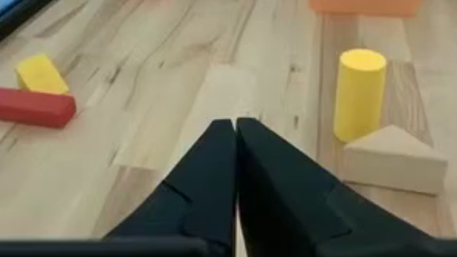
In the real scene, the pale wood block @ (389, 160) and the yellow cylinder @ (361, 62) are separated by 0.065 metres, point to point.
